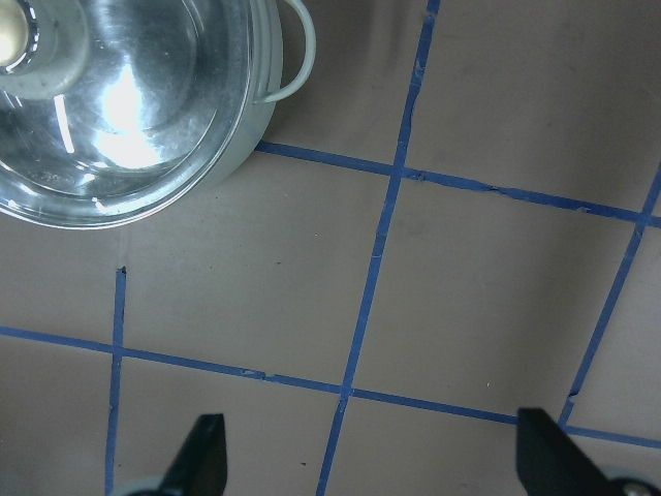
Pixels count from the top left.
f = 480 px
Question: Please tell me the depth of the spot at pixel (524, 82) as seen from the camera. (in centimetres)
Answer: Estimated at 41.1 centimetres.

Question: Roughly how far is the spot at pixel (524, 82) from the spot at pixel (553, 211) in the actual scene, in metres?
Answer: It comes to 0.120 metres.

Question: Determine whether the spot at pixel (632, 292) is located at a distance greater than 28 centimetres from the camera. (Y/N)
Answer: Y

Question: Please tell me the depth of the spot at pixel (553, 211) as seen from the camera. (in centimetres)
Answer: Looks like 44.4 centimetres.

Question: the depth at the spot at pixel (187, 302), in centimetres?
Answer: Roughly 48.1 centimetres from the viewpoint.

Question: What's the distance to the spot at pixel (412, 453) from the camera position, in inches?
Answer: 20.8 inches.

